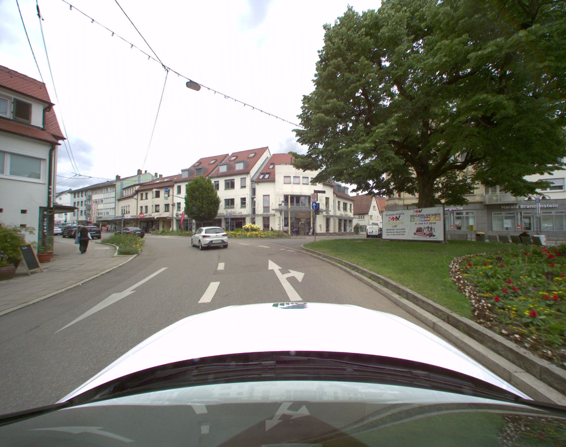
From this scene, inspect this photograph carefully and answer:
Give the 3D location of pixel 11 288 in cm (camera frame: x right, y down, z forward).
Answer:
(-734, 175, 564)

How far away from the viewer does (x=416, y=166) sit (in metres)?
12.6

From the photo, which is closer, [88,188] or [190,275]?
[190,275]

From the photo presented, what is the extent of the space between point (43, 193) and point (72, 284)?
6.98 metres

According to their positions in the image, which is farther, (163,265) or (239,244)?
(239,244)

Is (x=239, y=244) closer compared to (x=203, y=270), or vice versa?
(x=203, y=270)

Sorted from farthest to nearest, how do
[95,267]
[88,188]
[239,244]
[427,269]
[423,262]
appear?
[88,188] → [239,244] → [95,267] → [423,262] → [427,269]

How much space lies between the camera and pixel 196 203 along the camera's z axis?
96.2 feet

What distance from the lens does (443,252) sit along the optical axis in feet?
25.9

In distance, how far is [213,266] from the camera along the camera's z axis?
26.0ft

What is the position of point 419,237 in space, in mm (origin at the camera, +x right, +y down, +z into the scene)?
(7397, 847, 11835)

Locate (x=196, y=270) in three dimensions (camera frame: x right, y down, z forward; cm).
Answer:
(-316, 166, 737)

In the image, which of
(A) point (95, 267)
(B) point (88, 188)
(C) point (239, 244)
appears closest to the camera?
(A) point (95, 267)

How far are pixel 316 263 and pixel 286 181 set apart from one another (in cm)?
2584

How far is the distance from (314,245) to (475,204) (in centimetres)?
2174

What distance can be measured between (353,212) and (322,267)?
45753 millimetres

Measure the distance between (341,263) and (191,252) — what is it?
29.3 ft

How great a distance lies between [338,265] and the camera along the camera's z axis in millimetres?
7190

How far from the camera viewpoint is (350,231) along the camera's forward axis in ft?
140

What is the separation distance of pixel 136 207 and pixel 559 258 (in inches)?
2241

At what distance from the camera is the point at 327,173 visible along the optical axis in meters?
9.26

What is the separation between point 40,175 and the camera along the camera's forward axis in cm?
972

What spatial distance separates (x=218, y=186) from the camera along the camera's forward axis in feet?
124
